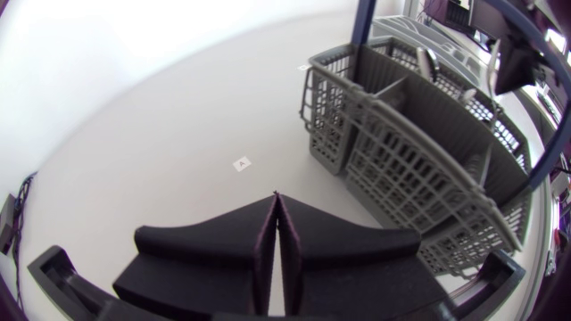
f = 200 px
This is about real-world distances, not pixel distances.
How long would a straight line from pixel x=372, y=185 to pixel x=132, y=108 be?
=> Around 43.5 centimeters
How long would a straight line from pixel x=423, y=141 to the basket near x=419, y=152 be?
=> Around 0.9 centimeters
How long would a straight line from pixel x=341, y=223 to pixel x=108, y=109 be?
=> Around 52.5 centimeters
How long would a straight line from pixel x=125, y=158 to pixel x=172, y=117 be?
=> Around 10.5 centimeters
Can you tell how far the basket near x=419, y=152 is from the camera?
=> Around 10.9 centimeters
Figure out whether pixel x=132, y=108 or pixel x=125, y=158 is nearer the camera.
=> Pixel x=125, y=158
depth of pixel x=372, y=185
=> Around 16.7 centimeters
